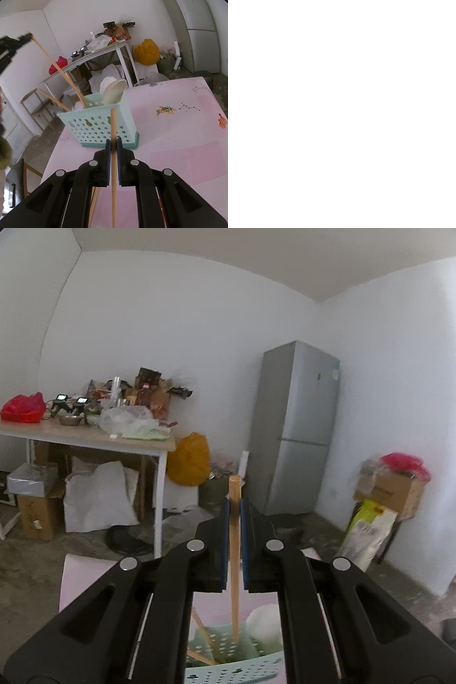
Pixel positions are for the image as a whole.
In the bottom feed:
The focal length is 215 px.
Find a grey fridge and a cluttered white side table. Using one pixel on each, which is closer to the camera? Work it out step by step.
Grey fridge: pixel (298, 428), depth ≈ 191.8 cm
Cluttered white side table: pixel (77, 435), depth ≈ 73.0 cm
Comparison: 73.0 < 191.8
Answer: cluttered white side table
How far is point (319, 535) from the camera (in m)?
1.682
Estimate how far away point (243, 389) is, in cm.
231.9
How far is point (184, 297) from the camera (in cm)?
188.1
